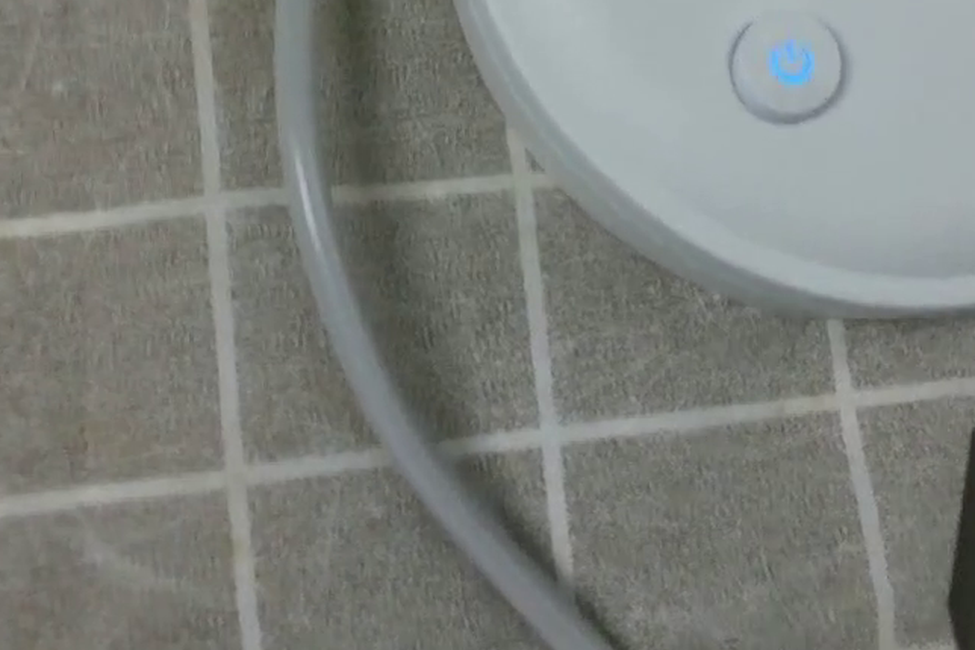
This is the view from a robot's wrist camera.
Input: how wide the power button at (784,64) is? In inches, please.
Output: Something like 0.6 in.
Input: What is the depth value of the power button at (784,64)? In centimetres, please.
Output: Estimated at 19.6 cm.
